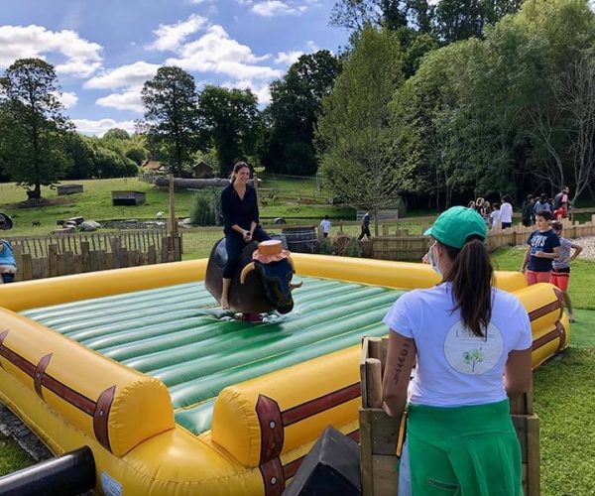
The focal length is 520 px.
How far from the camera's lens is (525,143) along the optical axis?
26875 mm

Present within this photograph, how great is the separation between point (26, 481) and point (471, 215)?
2405mm

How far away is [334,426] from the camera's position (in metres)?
2.88

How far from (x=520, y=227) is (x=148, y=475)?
1281cm

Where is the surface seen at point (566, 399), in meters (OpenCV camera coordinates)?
(2.07, 1.16, 4.00)

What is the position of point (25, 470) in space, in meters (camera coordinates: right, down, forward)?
(-1.36, 1.11, 2.59)

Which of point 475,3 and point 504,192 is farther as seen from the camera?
point 475,3

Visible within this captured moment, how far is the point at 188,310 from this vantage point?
5340 mm

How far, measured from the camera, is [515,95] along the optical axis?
80.8 feet

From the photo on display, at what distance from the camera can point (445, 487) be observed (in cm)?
158

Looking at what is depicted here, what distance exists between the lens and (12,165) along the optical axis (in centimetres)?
3519

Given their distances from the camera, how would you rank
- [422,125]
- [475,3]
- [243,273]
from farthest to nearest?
[475,3]
[422,125]
[243,273]

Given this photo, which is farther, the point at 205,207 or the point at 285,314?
the point at 205,207

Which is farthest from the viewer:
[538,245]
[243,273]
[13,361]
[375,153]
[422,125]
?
[422,125]

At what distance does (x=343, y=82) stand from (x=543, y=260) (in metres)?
15.5

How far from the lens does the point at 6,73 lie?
116 feet

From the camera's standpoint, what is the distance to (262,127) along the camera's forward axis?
161 ft

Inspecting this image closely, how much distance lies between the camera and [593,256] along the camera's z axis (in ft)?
36.4

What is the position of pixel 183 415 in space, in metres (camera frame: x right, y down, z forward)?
(-0.66, 0.96, 3.00)

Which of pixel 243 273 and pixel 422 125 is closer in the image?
pixel 243 273

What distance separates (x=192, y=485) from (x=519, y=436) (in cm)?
142

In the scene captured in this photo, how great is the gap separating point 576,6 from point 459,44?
560 centimetres

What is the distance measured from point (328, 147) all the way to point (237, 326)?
55.5ft
